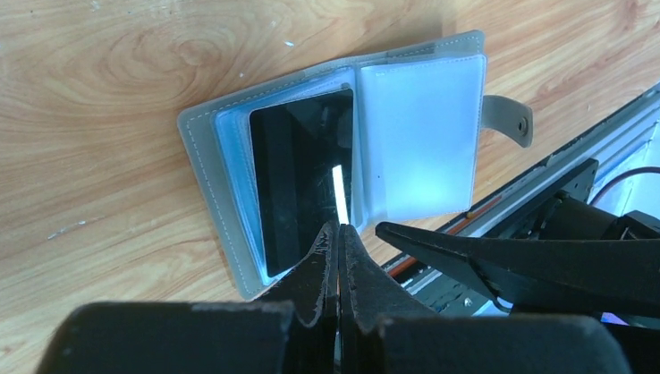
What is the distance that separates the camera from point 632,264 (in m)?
0.12

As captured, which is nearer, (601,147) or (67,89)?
(67,89)

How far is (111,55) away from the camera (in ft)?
0.42

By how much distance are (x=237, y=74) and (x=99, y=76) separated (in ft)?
0.16

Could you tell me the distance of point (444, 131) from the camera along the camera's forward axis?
0.20m

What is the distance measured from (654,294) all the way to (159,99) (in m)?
0.17

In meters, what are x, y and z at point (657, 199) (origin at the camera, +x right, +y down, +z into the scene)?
(0.522, 0.019, 0.592)

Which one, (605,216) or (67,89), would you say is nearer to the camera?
(67,89)

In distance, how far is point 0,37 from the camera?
0.11m

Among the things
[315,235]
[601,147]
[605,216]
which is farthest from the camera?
[601,147]

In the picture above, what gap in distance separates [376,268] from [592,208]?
366 mm

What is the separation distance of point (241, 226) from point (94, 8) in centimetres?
9.9

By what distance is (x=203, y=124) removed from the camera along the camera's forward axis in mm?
153

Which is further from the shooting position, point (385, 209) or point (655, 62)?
point (655, 62)

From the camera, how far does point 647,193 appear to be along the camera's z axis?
23.62 inches

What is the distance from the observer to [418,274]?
308 mm

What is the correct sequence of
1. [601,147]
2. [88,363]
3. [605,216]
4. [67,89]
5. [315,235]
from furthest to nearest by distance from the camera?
1. [601,147]
2. [605,216]
3. [315,235]
4. [67,89]
5. [88,363]

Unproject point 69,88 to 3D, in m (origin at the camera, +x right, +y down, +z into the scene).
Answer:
(-0.084, -0.032, 0.126)

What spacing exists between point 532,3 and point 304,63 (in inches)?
7.14

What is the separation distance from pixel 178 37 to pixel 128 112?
0.03 m

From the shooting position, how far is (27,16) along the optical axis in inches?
4.49

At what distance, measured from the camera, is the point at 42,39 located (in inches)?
4.64

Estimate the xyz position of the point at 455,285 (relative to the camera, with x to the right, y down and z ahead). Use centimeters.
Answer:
(11.6, 9.1, 35.1)
